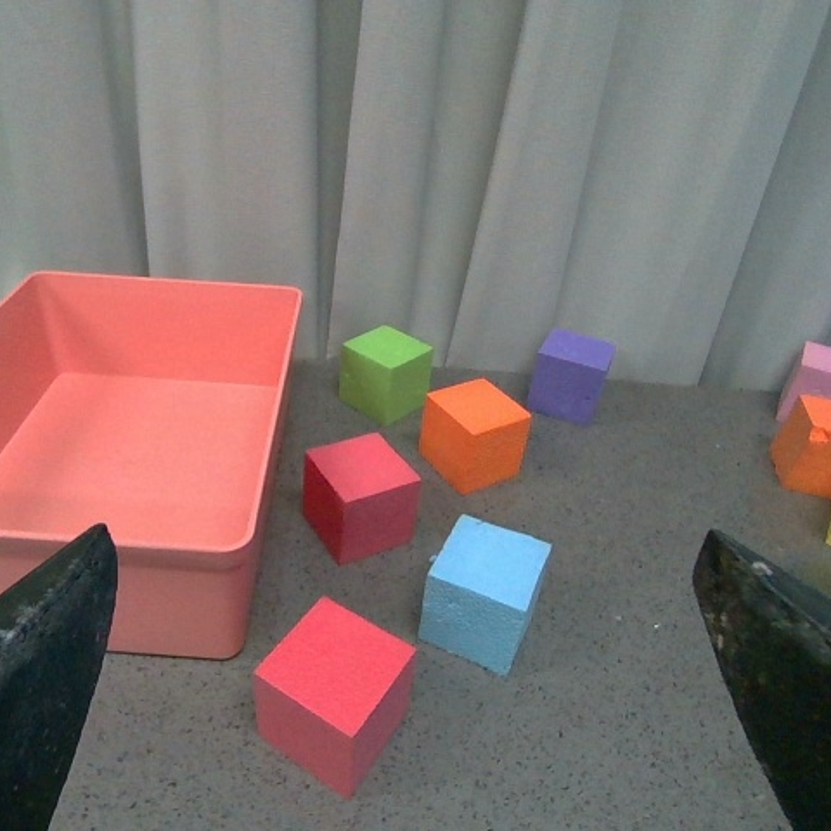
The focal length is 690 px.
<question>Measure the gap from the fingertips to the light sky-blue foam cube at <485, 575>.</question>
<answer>31.1 centimeters</answer>
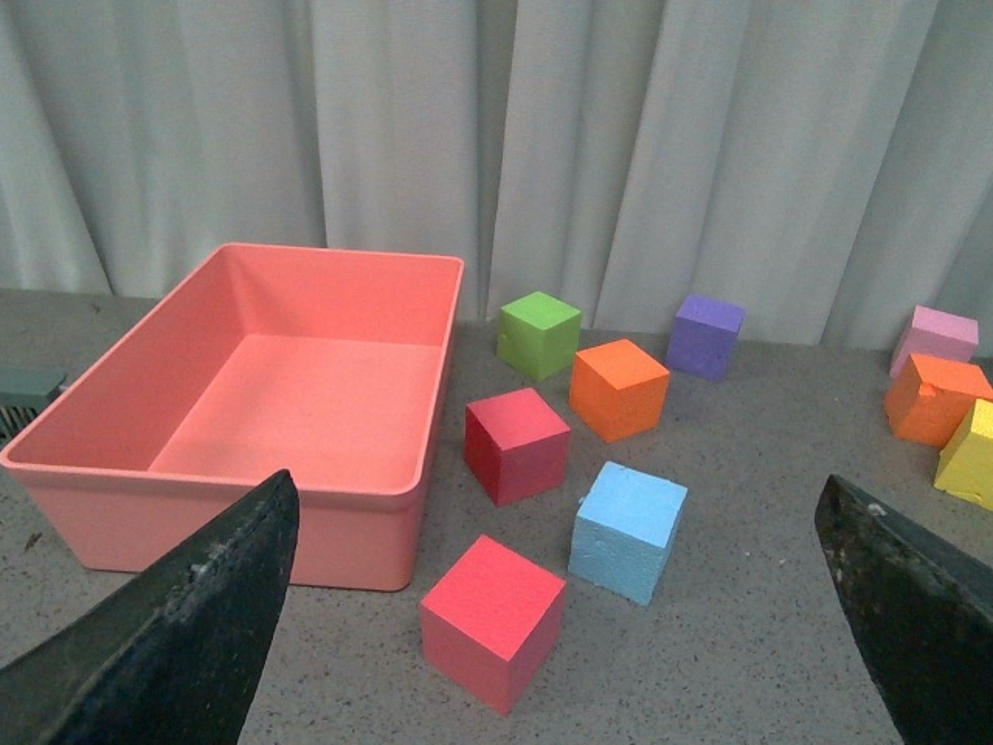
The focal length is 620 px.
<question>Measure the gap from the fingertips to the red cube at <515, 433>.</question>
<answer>35.9 centimeters</answer>
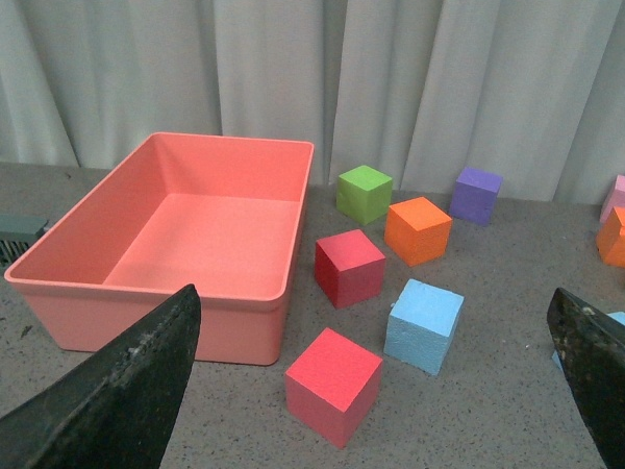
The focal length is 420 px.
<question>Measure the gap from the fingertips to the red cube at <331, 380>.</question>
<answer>25.4 centimeters</answer>
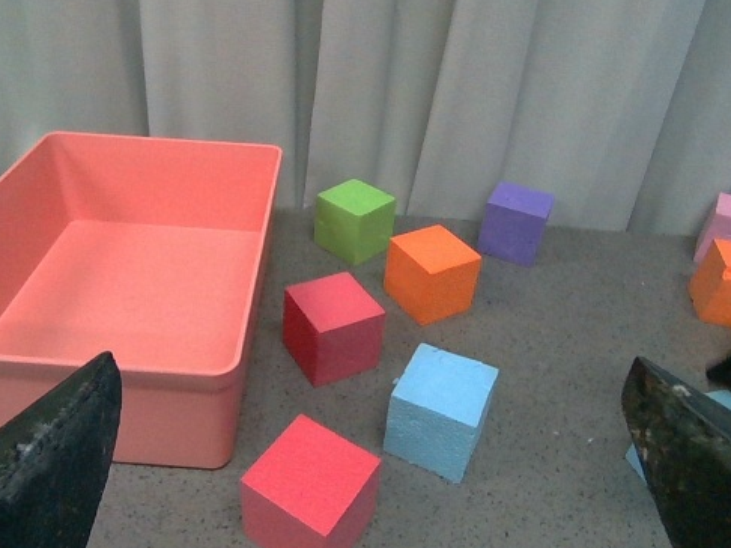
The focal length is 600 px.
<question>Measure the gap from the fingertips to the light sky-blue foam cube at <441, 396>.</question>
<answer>31.2 centimeters</answer>
